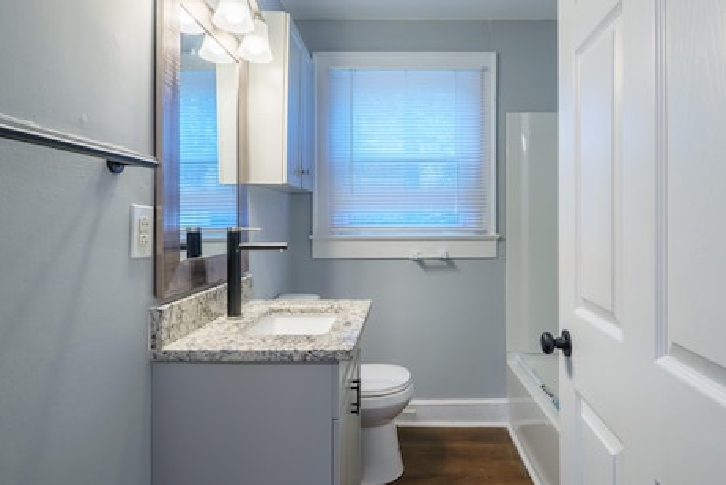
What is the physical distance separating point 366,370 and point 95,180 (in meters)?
1.50

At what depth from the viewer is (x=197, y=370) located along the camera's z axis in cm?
115

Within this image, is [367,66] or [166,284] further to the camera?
[367,66]

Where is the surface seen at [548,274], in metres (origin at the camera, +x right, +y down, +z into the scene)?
(1.12, 0.19, 2.45)

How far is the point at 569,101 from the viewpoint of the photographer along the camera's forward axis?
0.96m

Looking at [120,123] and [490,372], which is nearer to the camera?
[120,123]

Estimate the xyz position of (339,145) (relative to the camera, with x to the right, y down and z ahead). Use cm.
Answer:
(-13, -58, 253)

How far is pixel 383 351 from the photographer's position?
2.56 m

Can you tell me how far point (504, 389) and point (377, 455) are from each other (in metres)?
0.93

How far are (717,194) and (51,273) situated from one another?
1056mm

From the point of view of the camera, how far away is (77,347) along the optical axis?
35.5 inches

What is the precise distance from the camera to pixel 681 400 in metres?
0.55

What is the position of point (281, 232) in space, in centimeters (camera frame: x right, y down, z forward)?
(-44, -6, 243)

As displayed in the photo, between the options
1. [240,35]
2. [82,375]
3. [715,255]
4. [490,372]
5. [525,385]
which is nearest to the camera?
[715,255]

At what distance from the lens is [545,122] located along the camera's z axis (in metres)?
2.39

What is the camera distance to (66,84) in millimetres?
849

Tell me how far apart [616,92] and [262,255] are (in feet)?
5.38

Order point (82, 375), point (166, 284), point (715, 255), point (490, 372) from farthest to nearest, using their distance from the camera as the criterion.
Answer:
point (490, 372), point (166, 284), point (82, 375), point (715, 255)

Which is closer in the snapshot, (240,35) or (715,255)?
(715,255)

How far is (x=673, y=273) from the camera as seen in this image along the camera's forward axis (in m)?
0.57

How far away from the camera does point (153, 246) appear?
115 cm

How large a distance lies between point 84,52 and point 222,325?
83 centimetres

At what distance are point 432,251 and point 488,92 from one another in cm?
102
